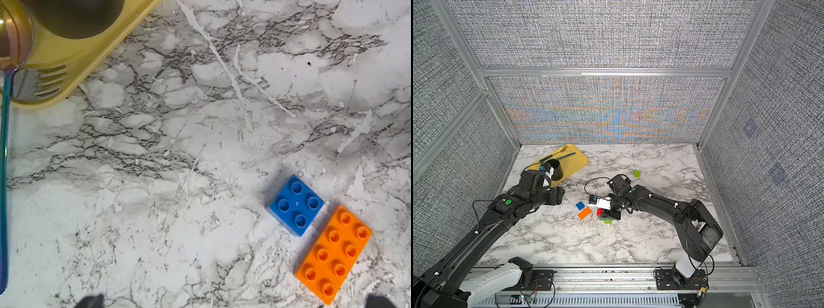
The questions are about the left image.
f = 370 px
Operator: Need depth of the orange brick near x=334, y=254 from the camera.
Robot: 28 cm
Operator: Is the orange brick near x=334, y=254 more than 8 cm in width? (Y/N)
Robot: N
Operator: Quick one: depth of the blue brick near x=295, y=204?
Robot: 27 cm
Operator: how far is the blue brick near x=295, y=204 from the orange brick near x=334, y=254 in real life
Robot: 5 cm
